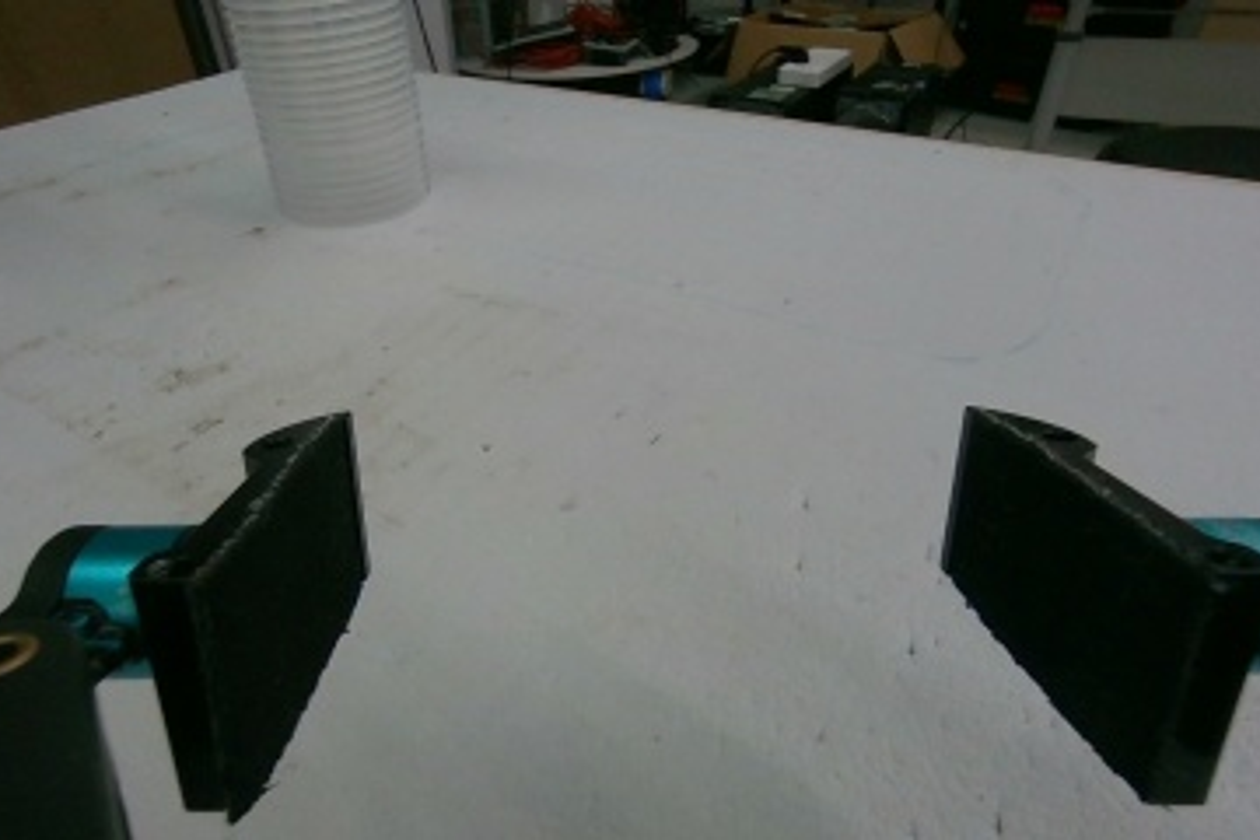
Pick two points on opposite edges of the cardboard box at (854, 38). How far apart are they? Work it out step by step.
Physical span ≈ 60.8 cm
Edge pixels: (735, 45), (951, 34)
Apparent span = √((951 - 735)² + (45 - 34)²) = 216 px
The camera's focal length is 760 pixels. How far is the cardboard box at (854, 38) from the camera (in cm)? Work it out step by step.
Depth = focal length · physical span / apparent span = 760 · 60.8 / 216 = 213.9 cm
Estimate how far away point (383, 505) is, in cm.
18.8
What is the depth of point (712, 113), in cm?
43.1
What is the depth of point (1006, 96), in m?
2.222
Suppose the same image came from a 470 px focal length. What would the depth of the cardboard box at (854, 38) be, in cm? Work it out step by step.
Depth = focal length · physical span / apparent span = 470 · 60.8 / 216 = 132.3 cm
